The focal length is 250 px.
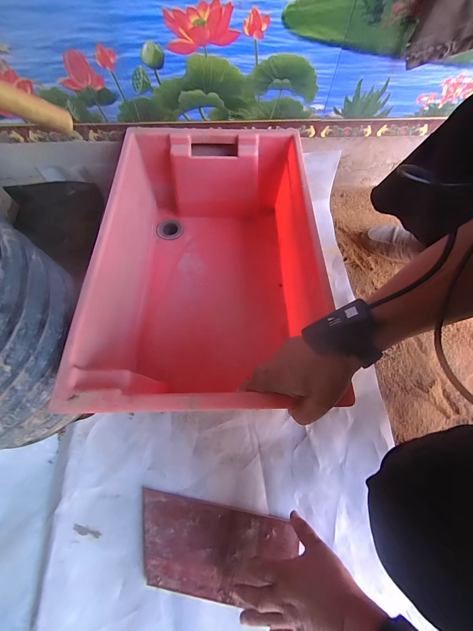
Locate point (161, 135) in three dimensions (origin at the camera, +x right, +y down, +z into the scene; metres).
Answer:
(-0.165, -0.396, 0.558)

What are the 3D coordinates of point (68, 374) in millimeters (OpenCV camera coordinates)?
(-220, 77, 333)

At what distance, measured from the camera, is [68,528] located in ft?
1.40

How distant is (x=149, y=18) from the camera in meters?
0.42

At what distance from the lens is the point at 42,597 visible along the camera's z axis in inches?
15.53

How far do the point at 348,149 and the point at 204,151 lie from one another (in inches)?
13.83

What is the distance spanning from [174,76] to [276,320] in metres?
0.52

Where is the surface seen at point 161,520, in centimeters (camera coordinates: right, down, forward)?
(-12.8, 35.1, 43.3)

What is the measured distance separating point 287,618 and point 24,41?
0.97m

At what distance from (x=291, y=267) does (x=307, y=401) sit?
12.50 inches

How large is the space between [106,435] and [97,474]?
0.211 feet

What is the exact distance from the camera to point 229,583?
40.2 centimetres

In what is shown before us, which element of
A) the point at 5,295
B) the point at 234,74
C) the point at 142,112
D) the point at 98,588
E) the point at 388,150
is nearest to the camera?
the point at 5,295

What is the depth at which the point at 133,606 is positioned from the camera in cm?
39.0

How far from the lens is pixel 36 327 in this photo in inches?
12.63

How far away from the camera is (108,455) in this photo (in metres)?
0.47

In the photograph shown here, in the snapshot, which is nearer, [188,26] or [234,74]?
[188,26]

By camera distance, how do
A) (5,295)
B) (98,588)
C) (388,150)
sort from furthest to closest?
1. (388,150)
2. (98,588)
3. (5,295)

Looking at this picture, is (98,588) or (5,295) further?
(98,588)

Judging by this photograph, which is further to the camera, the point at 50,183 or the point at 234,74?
the point at 50,183

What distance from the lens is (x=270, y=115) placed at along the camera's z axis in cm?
55.0

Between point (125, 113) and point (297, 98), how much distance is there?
0.36 meters

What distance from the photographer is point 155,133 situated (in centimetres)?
55.7
